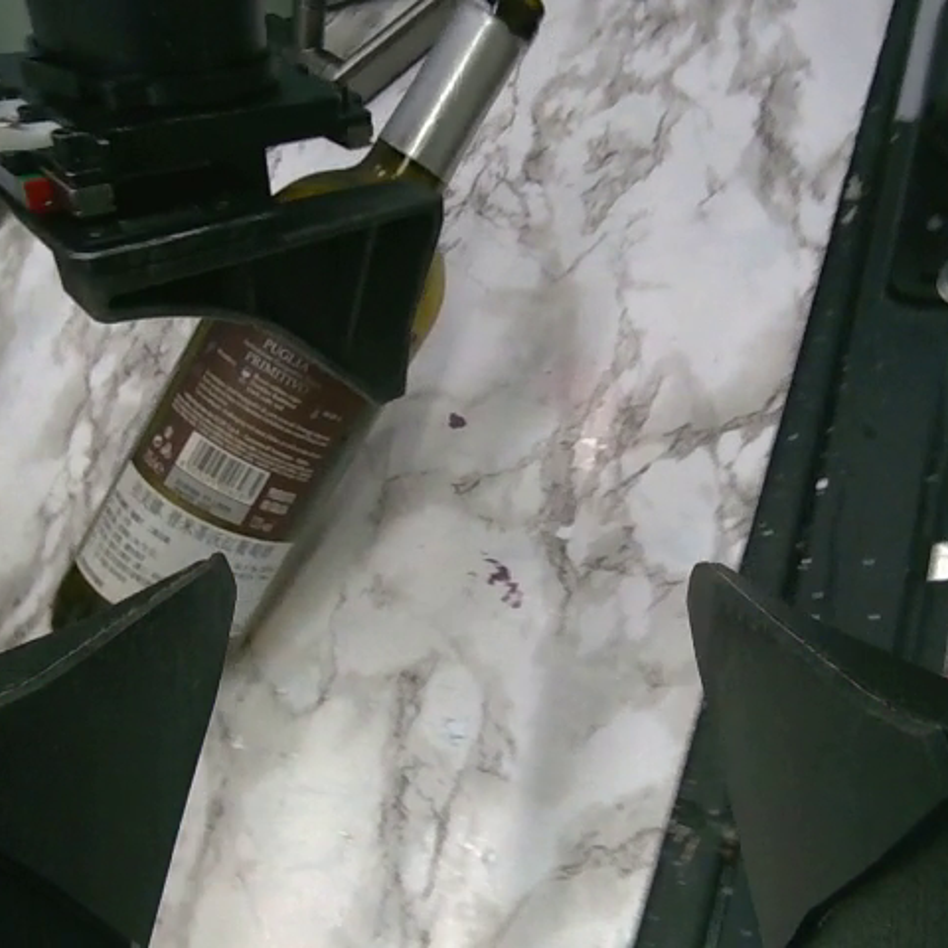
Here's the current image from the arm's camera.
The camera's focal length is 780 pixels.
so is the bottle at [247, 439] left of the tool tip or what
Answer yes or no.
yes

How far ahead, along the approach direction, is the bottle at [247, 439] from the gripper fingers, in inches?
4.0 in

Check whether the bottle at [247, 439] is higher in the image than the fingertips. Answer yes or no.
yes

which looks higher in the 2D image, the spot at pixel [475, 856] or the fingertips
the fingertips

